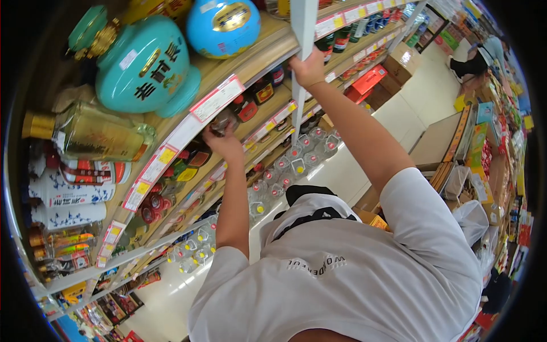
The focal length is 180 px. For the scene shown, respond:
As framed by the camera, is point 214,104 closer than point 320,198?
Yes

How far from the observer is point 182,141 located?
0.268m

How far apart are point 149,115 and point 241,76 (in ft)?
0.614

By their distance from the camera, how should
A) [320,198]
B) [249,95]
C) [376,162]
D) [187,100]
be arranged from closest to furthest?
[187,100]
[376,162]
[249,95]
[320,198]

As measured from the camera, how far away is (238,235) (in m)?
0.432

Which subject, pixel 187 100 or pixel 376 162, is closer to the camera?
pixel 187 100

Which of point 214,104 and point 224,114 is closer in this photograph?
point 214,104

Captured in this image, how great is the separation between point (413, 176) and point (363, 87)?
0.969 meters

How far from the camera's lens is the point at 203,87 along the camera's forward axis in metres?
0.243

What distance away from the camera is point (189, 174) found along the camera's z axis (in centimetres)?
51.5

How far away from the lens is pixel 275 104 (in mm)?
535

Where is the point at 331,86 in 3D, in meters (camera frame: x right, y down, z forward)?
(0.122, -0.175, 0.316)

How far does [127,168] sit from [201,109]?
0.181 meters

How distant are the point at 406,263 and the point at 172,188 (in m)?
0.593

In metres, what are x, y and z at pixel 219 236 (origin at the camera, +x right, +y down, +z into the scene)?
(-0.141, 0.170, 0.431)

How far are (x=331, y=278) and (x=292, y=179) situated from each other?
45.89 inches

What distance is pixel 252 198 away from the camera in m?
1.353

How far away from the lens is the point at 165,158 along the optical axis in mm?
267

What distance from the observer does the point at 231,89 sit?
0.841 feet

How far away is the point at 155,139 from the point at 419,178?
16.54 inches

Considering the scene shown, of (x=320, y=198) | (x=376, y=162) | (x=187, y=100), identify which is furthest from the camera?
(x=320, y=198)

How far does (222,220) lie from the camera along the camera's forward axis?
44.4cm

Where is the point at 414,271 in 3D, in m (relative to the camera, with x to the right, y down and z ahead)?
(0.164, 0.114, 0.125)
